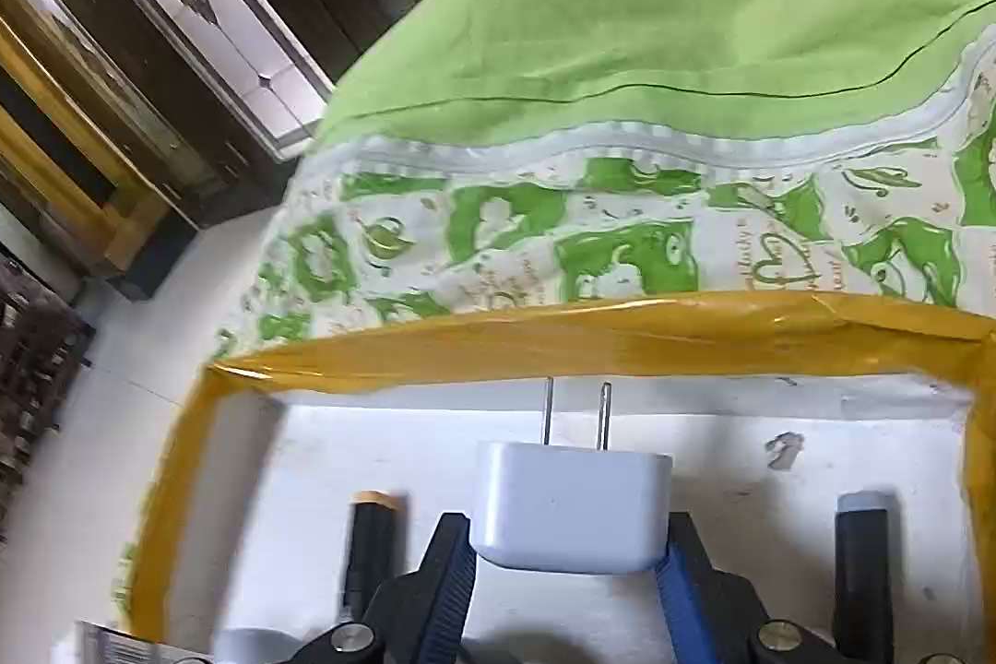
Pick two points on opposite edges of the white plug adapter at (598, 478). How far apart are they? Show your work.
Actual size ≈ 3.6 cm
Opposite edges: (479, 470), (668, 484)
Size in the image = √((668 - 479)² + (484 - 470)²) = 190 px
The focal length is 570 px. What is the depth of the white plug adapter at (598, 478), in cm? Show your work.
Distance from the camera = focal length · actual size / size in the image = 570 · 3.6 / 190 = 10.8 cm
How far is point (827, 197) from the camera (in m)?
0.17
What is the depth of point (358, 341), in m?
0.18
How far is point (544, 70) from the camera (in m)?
0.22
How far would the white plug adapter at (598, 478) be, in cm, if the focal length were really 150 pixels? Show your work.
Distance from the camera = focal length · actual size / size in the image = 150 · 3.6 / 190 = 2.8 cm
